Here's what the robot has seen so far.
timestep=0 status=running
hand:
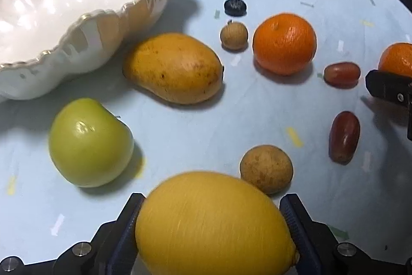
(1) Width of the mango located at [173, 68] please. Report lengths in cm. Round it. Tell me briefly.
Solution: Close to 5 cm.
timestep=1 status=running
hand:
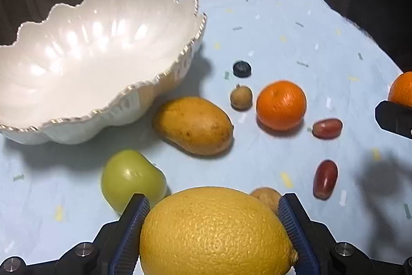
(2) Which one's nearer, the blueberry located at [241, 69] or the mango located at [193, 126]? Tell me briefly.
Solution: The mango is closer.
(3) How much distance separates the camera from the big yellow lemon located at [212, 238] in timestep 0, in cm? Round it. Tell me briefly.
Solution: It's 7 cm away.
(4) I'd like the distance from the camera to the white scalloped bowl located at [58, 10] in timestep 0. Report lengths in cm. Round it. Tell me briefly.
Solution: The camera is 26 cm from the white scalloped bowl located at [58, 10] in timestep 0.
